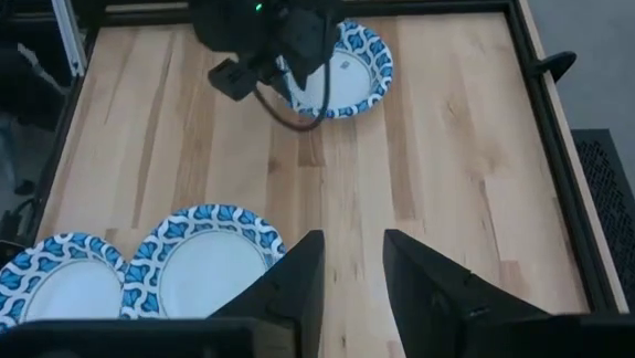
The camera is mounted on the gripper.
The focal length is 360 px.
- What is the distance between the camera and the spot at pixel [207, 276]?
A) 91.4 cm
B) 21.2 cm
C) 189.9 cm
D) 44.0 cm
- D
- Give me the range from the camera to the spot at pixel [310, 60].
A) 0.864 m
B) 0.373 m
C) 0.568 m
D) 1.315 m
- B
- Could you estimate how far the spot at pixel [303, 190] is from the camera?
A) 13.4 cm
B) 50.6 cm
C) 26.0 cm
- B
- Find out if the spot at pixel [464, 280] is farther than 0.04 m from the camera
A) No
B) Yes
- B
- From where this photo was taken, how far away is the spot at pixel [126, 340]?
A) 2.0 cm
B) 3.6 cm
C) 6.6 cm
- B
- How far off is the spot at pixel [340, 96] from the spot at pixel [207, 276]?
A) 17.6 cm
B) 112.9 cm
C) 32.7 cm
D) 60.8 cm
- C
